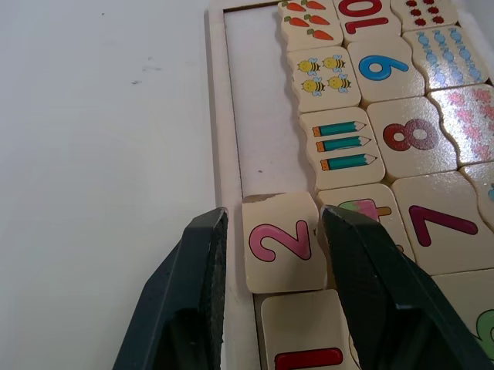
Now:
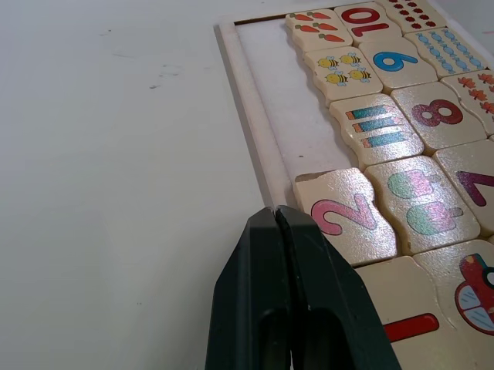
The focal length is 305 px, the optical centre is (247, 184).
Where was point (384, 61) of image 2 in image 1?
[371, 67]
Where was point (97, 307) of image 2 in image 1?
[60, 296]
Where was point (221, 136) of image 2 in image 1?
[188, 143]
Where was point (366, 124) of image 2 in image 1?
[330, 143]
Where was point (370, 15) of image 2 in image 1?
[371, 5]
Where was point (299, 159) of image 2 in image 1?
[257, 175]
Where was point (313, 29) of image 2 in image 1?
[303, 23]
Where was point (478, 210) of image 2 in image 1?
[419, 250]
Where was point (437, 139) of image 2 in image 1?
[401, 166]
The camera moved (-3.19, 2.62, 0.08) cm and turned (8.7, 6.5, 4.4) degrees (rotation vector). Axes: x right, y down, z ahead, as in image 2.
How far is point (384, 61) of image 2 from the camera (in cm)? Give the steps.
In image 1: (371, 67)
Lens distortion: small
Corrected for the turn = (371, 67) rotated by (-8.7, -6.5, -4.4) degrees = (321, 114)
Shift in x = 321 - 384 = -63 px
Pixels from centre = 321 - 247 = 74 px
Depth = (focal length * move right - pixels from centre * move ahead) / shift = (305 * (-3.19) - 74 * 0.08) / (-63) = (-972.95 - 5.92) / (-63) = -978.87 / (-63) = 15.5 cm
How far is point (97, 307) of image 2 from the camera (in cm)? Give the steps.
In image 1: (60, 296)
Lens distortion: small
Corrected for the turn = (60, 296) rotated by (-8.7, -6.5, -4.4) degrees = (4, 383)
Shift in x = 4 - 97 = -93 px
Pixels from centre = 4 - 247 = -243 px
Depth = (focal length * move right - pixels from centre * move ahead) / shift = (305 * (-3.19) - (-243) * 0.08) / (-93) = (-972.95 - (-19.44)) / (-93) = -953.51 / (-93) = 10.3 cm
